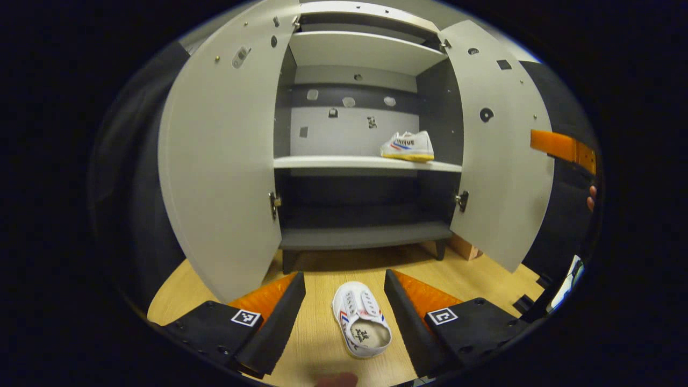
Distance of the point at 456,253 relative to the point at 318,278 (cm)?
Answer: Roughly 44.7cm
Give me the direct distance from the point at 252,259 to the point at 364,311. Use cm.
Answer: Roughly 22.2cm
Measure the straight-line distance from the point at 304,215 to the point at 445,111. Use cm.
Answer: Roughly 56.4cm
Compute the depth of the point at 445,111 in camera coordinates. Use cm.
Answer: Roughly 38.9cm
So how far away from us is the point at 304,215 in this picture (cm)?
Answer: Roughly 50.7cm
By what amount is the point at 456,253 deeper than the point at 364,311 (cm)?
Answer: Roughly 20.9cm
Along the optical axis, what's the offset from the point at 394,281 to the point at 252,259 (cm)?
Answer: Roughly 11.2cm
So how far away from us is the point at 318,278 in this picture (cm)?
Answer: Roughly 39.7cm
